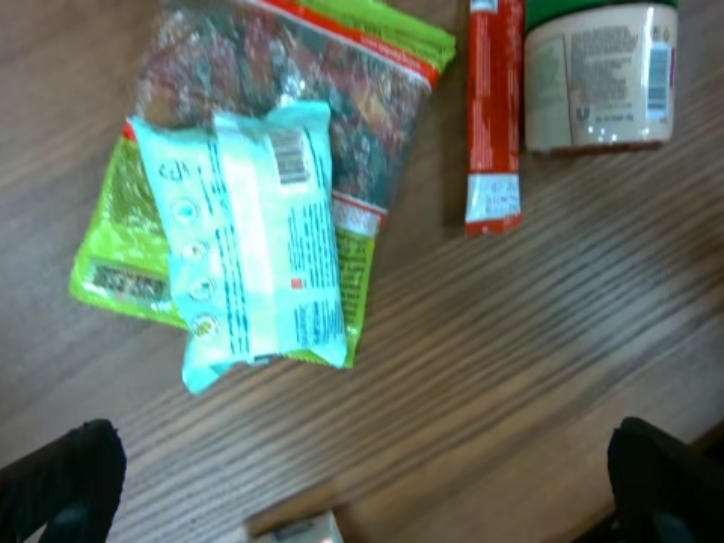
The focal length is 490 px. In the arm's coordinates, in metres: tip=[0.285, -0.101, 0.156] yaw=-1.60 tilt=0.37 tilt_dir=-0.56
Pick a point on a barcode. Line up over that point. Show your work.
Barcode: at (288, 142)
Spot straight below the gripper: (311, 303)
Offset right in the image: about -0.010 m
Offset up in the image: about 0.072 m
Image right, in the arm's axes = (cos(yaw), sin(yaw)) = (cos(-1.60), sin(-1.60)) = (-0.029, -1.000)
Image up, in the arm's axes = (-sin(yaw), cos(yaw)) = (1.000, -0.029)
Move = offset right * image right + offset up * image up = -0.010 * (-0.029, -1.000) + 0.072 * (1.000, -0.029) = (0.072, 0.008) m
Goal = tip + move = (0.285, -0.101) + (0.072, 0.008) = (0.357, -0.093) m
Length of the move = sqrt(0.072^2 + 0.008^2) = 0.072 m
Lined up before moving (within 0.02 m)? 0.072 >= 0.02, so no
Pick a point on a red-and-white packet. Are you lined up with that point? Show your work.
Red-and-white packet: at (493, 208)
Spot straight below the gripper: (311, 303)
Offset right in the image: about 0.098 m
Offset up in the image: about 0.045 m
Image right, in the arm's axes = (cos(yaw), sin(yaw)) = (cos(-1.60), sin(-1.60)) = (-0.029, -1.000)
Image up, in the arm's axes = (-sin(yaw), cos(yaw)) = (1.000, -0.029)
Move = offset right * image right + offset up * image up = 0.098 * (-0.029, -1.000) + 0.045 * (1.000, -0.029) = (0.042, -0.099) m
Goal = tip + move = (0.285, -0.101) + (0.042, -0.099) = (0.327, -0.200) m
Length of the move = sqrt(0.042^2 + (-0.099)^2) = 0.108 m
Lined up (within 0.02 m)? 0.108 >= 0.02, so no
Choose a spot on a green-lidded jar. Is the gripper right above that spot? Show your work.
Green-lidded jar: at (601, 42)
Spot straight below the gripper: (311, 303)
Offset right in the image: about 0.123 m
Offset up in the image: about 0.117 m
Image right, in the arm's axes = (cos(yaw), sin(yaw)) = (cos(-1.60), sin(-1.60)) = (-0.029, -1.000)
Image up, in the arm's axes = (-sin(yaw), cos(yaw)) = (1.000, -0.029)
Move = offset right * image right + offset up * image up = 0.123 * (-0.029, -1.000) + 0.117 * (1.000, -0.029) = (0.113, -0.126) m
Goal = tip + move = (0.285, -0.101) + (0.113, -0.126) = (0.398, -0.227) m
Length of the move = sqrt(0.113^2 + (-0.126)^2) = 0.169 m
Lined up (within 0.02 m)? 0.169 >= 0.02, so no
